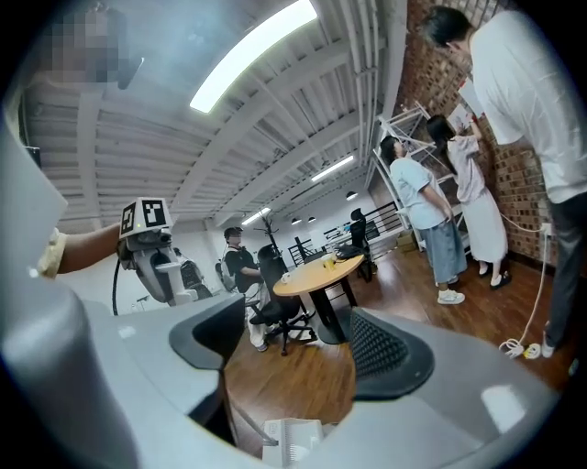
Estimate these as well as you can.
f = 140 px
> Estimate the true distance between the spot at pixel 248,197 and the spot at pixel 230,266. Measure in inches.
roughly 93.9 in
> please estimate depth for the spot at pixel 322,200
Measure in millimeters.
roughly 4852 mm
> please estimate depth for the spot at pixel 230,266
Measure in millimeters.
roughly 1537 mm
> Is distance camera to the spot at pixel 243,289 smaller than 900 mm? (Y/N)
N
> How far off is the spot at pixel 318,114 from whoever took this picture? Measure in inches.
roughly 80.5 in
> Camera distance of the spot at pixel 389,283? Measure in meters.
roughly 1.644 m
